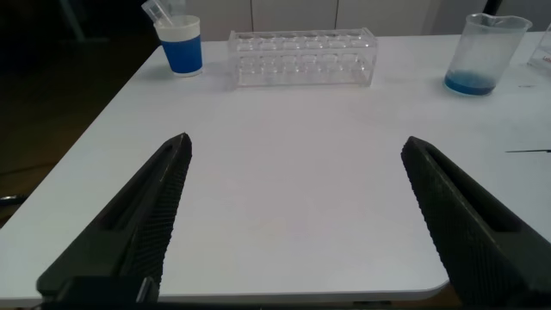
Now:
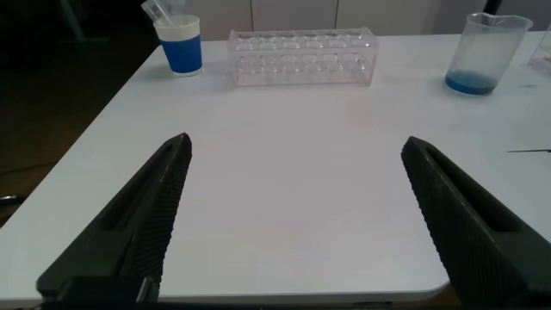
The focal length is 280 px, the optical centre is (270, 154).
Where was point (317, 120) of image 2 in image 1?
[317, 120]
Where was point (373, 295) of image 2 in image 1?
[372, 295]
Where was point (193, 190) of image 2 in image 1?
[193, 190]
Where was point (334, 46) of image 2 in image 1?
[334, 46]
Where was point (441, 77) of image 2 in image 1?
[440, 78]
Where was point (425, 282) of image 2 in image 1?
[424, 281]
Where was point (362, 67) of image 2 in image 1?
[362, 67]
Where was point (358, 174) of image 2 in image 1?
[358, 174]
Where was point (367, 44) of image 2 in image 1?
[366, 44]
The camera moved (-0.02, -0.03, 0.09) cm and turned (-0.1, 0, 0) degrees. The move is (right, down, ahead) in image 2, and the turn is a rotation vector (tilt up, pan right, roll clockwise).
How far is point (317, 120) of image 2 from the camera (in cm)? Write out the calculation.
Same point in image 1: (317, 120)
Lens distortion: small
With the camera's turn undone = (317, 120) rotated by (0.1, 0, 0) degrees = (317, 120)
Shift in x = 317 - 317 = 0 px, too small to triangulate
Depth: about 39.6 cm
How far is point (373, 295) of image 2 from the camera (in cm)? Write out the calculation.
Same point in image 1: (372, 295)
Lens distortion: small
With the camera's turn undone = (372, 295) rotated by (0.1, 0, 0) degrees = (372, 294)
Shift in x = 372 - 373 = -1 px, too small to triangulate
Depth: about 21.4 cm
